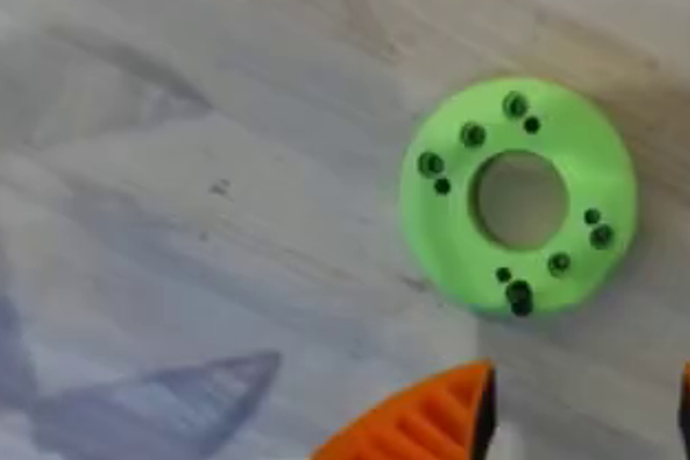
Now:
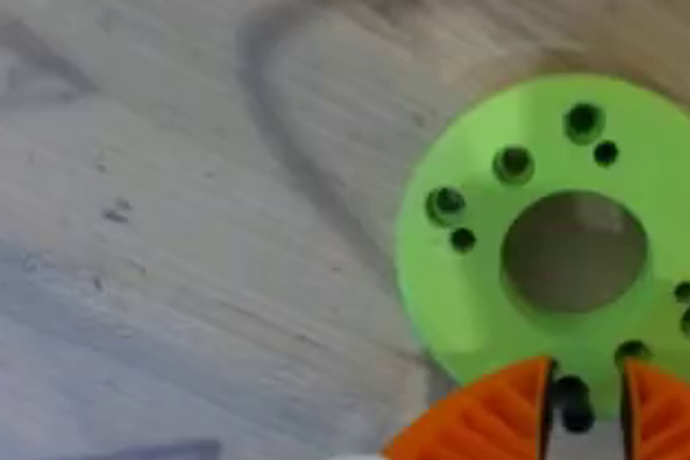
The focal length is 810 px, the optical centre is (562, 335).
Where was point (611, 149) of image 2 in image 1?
[535, 121]
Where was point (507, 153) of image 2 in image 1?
[468, 128]
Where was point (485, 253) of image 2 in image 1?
[457, 194]
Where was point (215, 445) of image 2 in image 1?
[277, 355]
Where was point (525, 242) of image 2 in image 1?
[487, 196]
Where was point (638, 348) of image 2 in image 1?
[562, 258]
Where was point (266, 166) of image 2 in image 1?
[317, 152]
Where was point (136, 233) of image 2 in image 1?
[231, 201]
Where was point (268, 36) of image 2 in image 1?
[319, 68]
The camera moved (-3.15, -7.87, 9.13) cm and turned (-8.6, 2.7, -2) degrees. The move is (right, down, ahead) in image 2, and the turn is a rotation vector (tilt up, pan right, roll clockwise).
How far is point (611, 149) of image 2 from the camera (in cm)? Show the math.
Match in image 1: (535, 121)
Lens distortion: small
Corrected for the turn = (535, 121) rotated by (8.6, -2.7, 2) degrees = (504, -18)
Disparity in y = -18 − 149 = -167 px
Pixels from centre = -18 − 335 = -353 px
Depth = (focal length × move down − pixels from centre × move ahead) ÷ disparity = (810 × (-7.87) − (-353) × 9.13) ÷ (-167) = (-6374.7 − (-3222.89)) ÷ (-167) = -3151.81 ÷ (-167) = 18.9 cm
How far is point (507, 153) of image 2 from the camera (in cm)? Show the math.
Match in image 1: (468, 128)
Lens distortion: small
Corrected for the turn = (468, 128) rotated by (8.6, -2.7, 2) degrees = (433, -14)
Disparity in y = -14 − 153 = -167 px
Pixels from centre = -14 − 335 = -349 px
Depth = (focal length × move down − pixels from centre × move ahead) ÷ disparity = (810 × (-7.87) − (-349) × 9.13) ÷ (-167) = (-6374.7 − (-3186.37)) ÷ (-167) = -3188.33 ÷ (-167) = 19.1 cm
